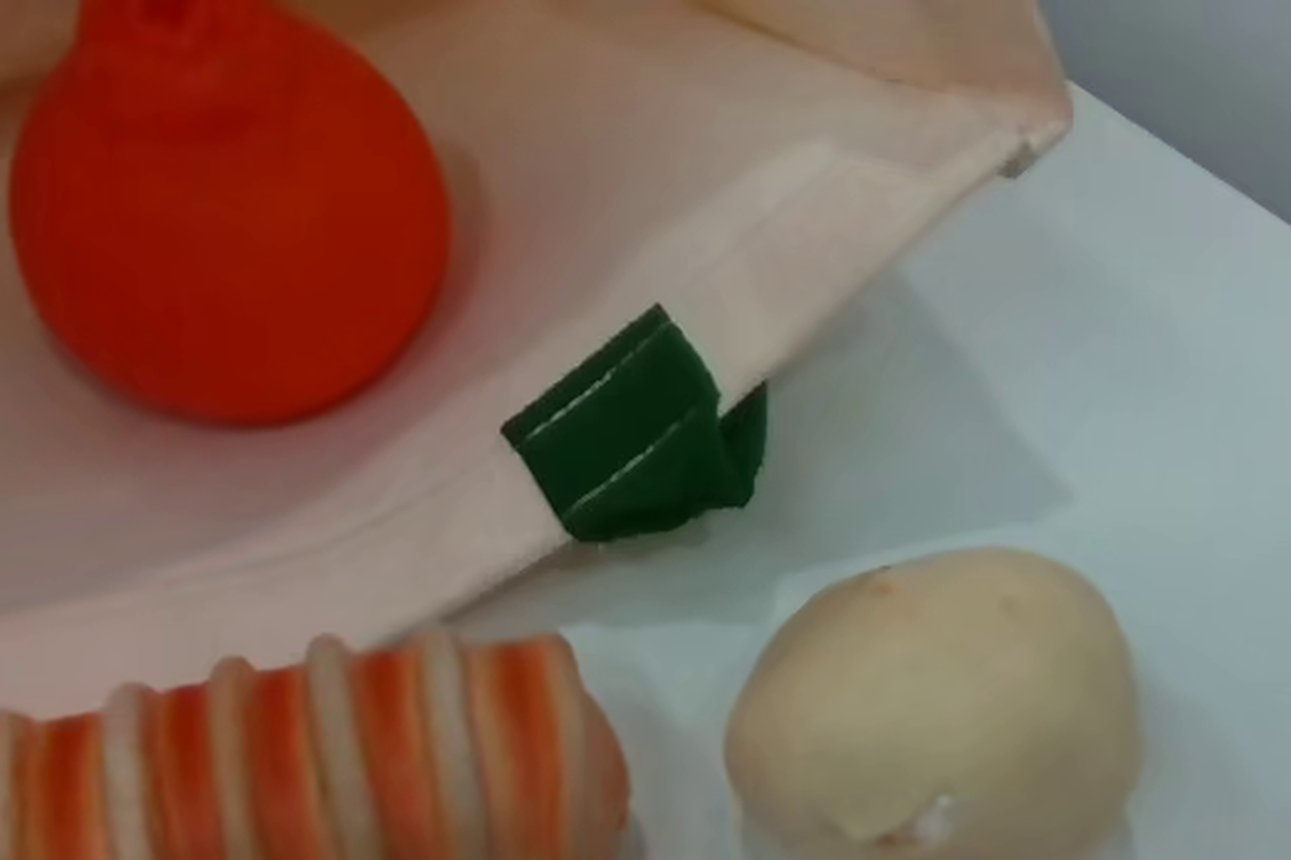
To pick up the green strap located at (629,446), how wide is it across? The green strap located at (629,446): about 3.5 centimeters.
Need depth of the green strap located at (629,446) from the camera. It's 26.2 centimeters away.
